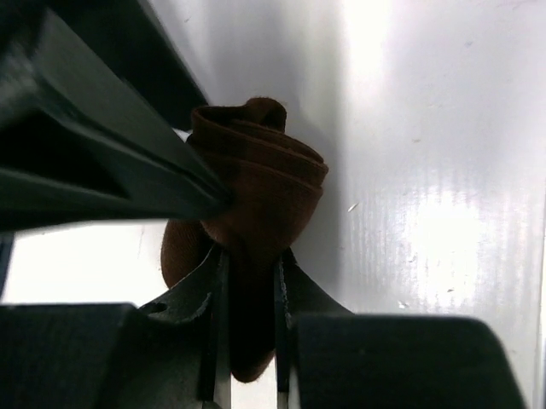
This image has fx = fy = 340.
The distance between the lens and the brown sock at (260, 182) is 11.8cm.
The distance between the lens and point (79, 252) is 19.5cm.
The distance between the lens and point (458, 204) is 14.1cm.
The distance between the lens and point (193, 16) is 15.9cm.
